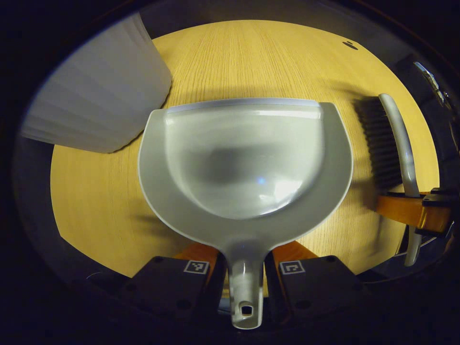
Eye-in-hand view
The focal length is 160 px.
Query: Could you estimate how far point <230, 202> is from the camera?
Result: ~154 mm
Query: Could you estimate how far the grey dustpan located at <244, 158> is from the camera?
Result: ~159 mm
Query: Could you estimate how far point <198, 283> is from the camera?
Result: ~59 mm
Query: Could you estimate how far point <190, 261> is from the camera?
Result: ~81 mm
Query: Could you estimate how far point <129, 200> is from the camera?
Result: ~172 mm
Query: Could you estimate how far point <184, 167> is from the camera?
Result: ~165 mm
